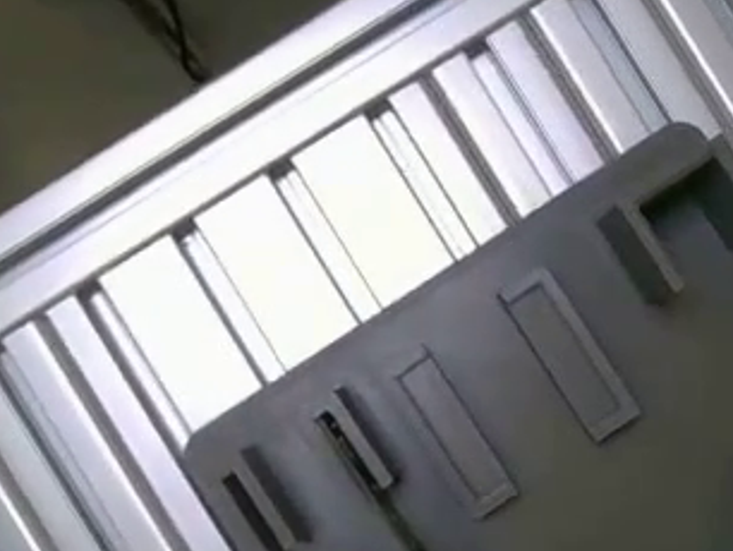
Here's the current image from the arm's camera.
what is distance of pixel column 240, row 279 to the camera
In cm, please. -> approximately 33.3 cm
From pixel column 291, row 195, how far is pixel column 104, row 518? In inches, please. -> approximately 5.2 in
